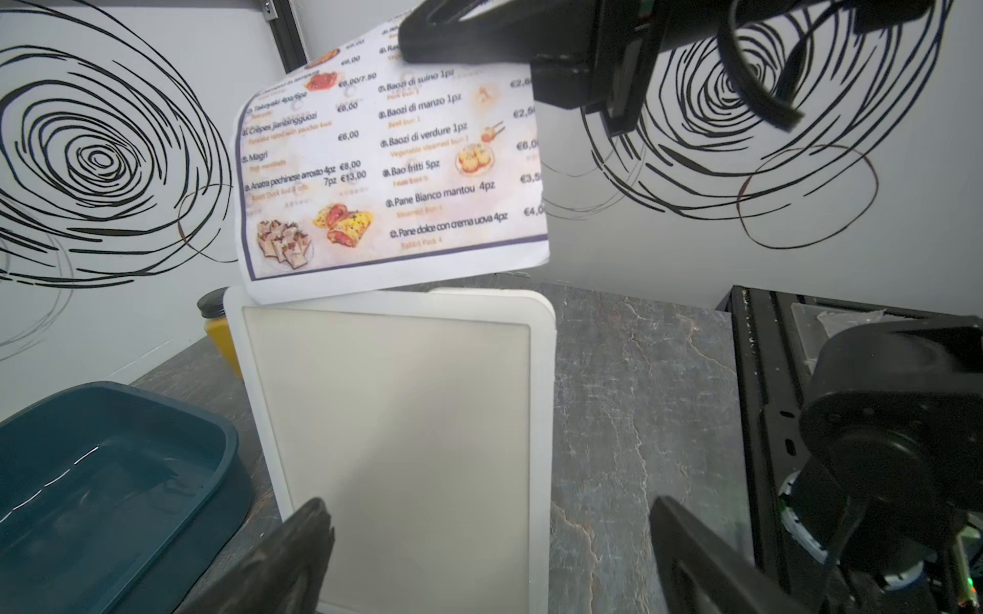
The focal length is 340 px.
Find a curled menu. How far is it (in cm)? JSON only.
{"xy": [393, 159], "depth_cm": 14.2}
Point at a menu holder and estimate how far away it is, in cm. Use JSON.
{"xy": [393, 425], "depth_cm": 16.8}
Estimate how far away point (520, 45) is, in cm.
13.1
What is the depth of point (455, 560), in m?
0.18
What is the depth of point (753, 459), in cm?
29.3
